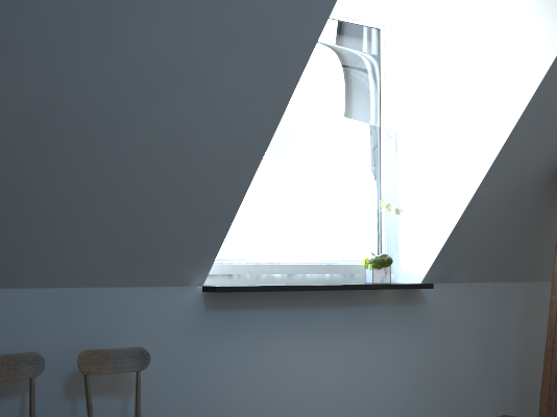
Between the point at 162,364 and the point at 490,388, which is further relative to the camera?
the point at 490,388

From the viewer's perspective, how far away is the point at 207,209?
162 inches

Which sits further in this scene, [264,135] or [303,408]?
[303,408]

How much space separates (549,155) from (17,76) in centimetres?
301

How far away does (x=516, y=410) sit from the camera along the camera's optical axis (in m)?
5.69

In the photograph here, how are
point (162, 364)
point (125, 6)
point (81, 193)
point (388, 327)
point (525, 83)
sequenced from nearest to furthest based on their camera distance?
1. point (125, 6)
2. point (81, 193)
3. point (162, 364)
4. point (525, 83)
5. point (388, 327)

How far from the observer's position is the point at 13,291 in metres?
3.89

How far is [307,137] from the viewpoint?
2128cm

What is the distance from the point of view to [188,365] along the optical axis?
4.35 m

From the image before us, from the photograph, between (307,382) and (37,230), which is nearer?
(37,230)

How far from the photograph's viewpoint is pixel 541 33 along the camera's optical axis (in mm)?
4618

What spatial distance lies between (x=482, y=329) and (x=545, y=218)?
0.77 meters

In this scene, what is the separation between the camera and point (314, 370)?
15.7 feet

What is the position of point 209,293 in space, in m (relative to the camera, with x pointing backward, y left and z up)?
(-4.44, 0.33, -0.40)

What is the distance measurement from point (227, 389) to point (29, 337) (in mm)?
1018

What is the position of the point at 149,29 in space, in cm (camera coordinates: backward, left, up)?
(-338, 47, 66)

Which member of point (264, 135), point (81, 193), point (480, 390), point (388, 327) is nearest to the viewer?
point (81, 193)

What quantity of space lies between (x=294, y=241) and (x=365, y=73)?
1039 cm

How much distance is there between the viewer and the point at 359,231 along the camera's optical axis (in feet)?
70.3

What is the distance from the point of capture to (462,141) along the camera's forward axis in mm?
5038

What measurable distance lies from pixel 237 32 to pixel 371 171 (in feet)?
59.8

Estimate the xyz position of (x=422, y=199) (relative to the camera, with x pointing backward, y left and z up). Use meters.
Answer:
(-5.27, -0.83, 0.05)

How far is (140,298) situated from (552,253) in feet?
9.12
